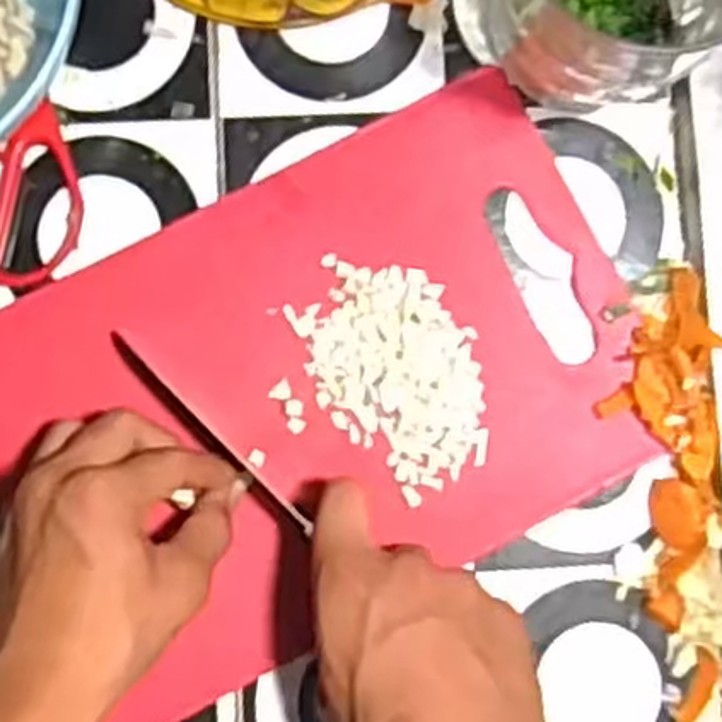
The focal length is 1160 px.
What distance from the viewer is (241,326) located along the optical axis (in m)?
0.48

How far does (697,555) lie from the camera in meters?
0.47

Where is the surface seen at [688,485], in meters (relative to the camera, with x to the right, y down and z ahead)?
(0.134, 0.050, 0.481)

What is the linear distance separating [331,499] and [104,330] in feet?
0.40

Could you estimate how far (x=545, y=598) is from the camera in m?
0.49

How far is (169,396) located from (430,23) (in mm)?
195

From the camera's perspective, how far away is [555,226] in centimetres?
49.1

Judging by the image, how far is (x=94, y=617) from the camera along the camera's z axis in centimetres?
40.0

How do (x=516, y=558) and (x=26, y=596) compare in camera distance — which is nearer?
(x=26, y=596)

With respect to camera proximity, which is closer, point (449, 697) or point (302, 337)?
point (449, 697)

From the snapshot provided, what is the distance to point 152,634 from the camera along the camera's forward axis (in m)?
0.42

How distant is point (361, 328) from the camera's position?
1.573 ft

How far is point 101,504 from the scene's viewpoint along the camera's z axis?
16.02 inches

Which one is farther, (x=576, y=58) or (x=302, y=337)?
(x=302, y=337)

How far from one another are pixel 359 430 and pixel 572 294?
10.7 cm

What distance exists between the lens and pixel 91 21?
48.8 cm

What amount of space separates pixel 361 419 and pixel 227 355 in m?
0.06

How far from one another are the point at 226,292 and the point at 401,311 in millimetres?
74

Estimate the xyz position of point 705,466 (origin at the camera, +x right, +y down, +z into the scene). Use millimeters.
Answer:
(141, 42, 482)

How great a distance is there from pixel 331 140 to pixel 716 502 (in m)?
0.22

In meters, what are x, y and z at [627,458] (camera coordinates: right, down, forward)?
(0.111, 0.039, 0.488)
